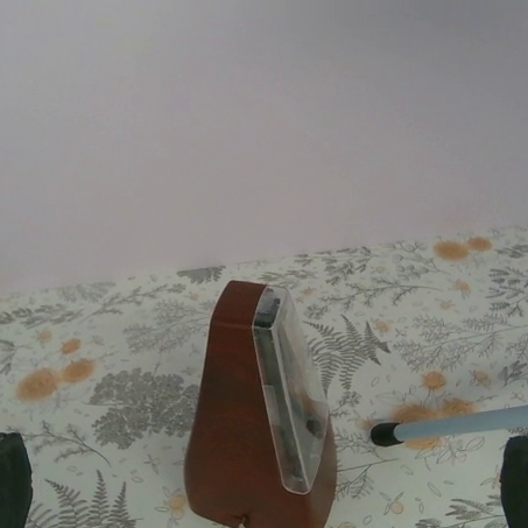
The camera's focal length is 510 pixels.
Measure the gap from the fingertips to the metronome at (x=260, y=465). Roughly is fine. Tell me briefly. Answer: I'd put it at 0.25 metres.
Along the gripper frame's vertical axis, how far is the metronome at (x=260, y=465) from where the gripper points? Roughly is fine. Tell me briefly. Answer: Move 0.18 metres down.
